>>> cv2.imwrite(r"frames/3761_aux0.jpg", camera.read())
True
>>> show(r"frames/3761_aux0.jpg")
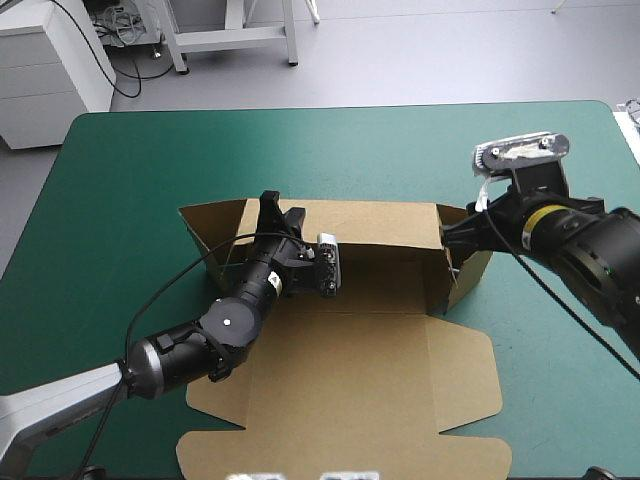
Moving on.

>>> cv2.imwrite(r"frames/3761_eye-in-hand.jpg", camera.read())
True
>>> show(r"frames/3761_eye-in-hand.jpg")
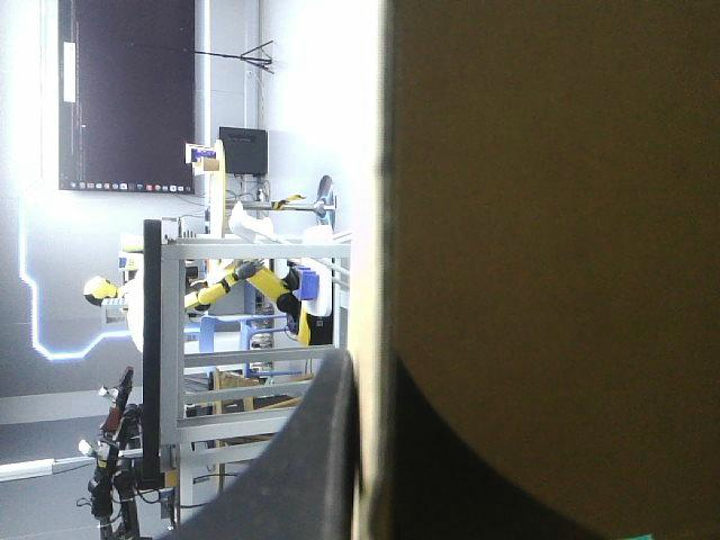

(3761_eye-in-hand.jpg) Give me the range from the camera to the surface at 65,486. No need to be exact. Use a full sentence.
Looking through the camera, the surface at 65,486 is about 16 feet away.
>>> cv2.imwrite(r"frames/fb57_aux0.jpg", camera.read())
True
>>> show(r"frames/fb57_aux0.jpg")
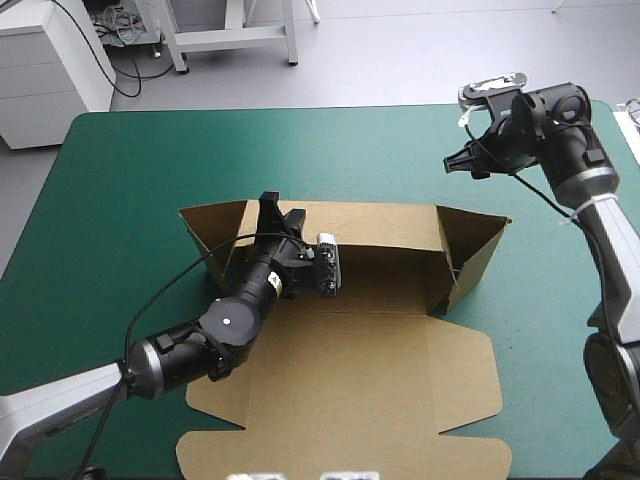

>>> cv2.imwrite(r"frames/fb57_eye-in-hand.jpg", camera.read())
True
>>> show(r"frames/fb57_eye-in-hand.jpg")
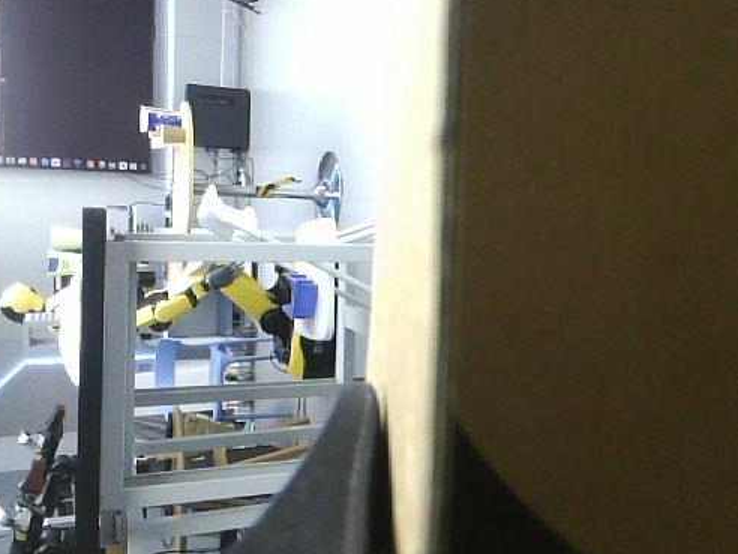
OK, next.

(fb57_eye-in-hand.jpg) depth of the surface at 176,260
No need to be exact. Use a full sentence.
Along the camera's viewing axis, the surface at 176,260 is 6 feet out.
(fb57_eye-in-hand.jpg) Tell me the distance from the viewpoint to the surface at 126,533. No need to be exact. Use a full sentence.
Measured from the camera, the surface at 126,533 is 6 feet away.
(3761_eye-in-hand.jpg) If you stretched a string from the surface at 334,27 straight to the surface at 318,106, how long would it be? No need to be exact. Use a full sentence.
The actual distance between the surface at 334,27 and the surface at 318,106 is close to 2 feet.
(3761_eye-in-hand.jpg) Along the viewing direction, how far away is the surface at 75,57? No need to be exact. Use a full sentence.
In camera coordinates, the surface at 75,57 has a depth of 19 feet.
